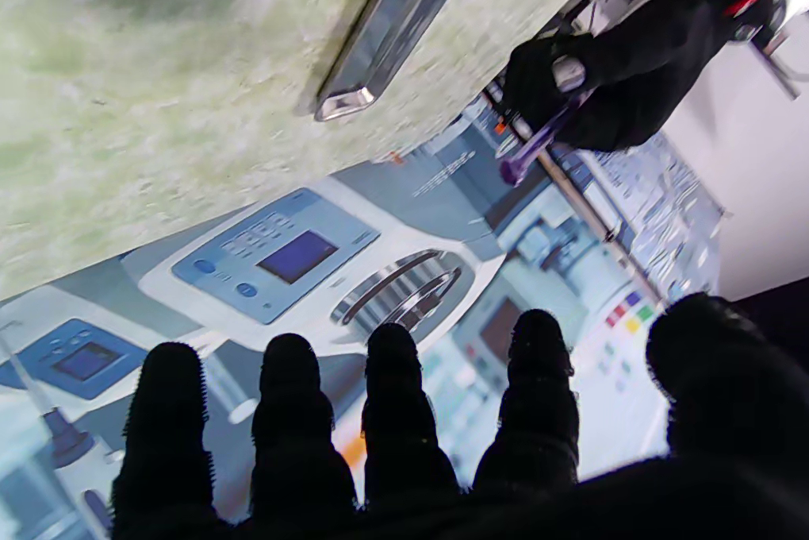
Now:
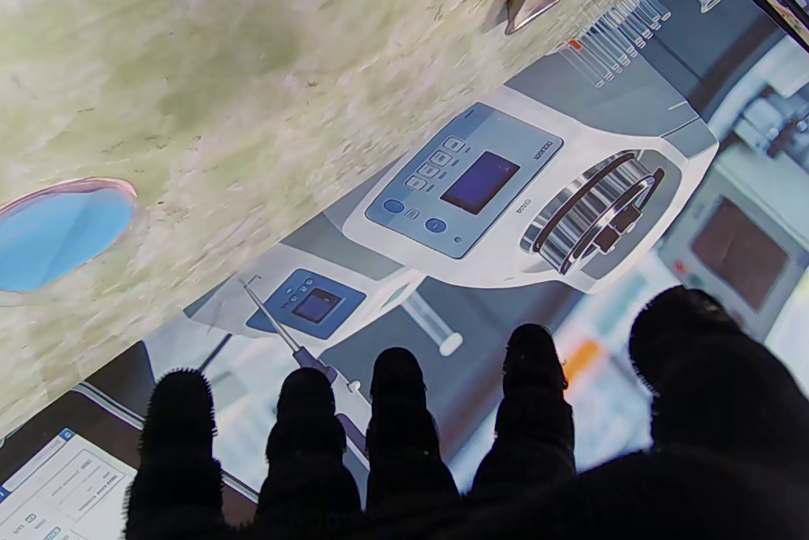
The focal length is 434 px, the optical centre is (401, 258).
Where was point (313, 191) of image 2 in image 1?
[102, 227]
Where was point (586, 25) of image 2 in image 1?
[406, 144]
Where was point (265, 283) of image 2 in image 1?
[24, 331]
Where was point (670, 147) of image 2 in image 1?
[468, 251]
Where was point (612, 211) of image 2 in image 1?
[417, 297]
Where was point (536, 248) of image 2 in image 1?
[345, 321]
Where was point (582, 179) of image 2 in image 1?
[393, 267]
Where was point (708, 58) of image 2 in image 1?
[499, 190]
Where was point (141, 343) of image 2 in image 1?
out of view
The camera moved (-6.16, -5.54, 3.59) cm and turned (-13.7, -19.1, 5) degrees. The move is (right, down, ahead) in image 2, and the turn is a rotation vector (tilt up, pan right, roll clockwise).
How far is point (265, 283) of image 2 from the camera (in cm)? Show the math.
Match in image 1: (24, 331)
Lens distortion: small
Without the rotation = (24, 331) rotated by (13.7, 19.1, -5) degrees = (232, 243)
Disparity in y = 243 - 283 = -40 px
Pixels from centre = 243 - 258 = -15 px
Depth = (focal length * move down - pixels from centre * move ahead) / disparity = (434 * (-5.54) - (-15) * 3.59) / (-40) = (-2404.36 - (-53.85)) / (-40) = -2350.51 / (-40) = 58.8 cm
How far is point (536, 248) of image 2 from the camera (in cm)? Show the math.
Match in image 1: (345, 321)
Lens distortion: small
Without the rotation = (345, 321) rotated by (13.7, 19.1, -5) degrees = (493, 214)
Disparity in x = 493 - 536 = -43 px
Pixels from centre = 493 - 401 = 92 px
Depth = (focal length * move right - pixels from centre * move ahead) / disparity = (434 * (-6.16) - 92 * 3.59) / (-43) = (-2673.44 - 330.28) / (-43) = -3003.72 / (-43) = 69.9 cm
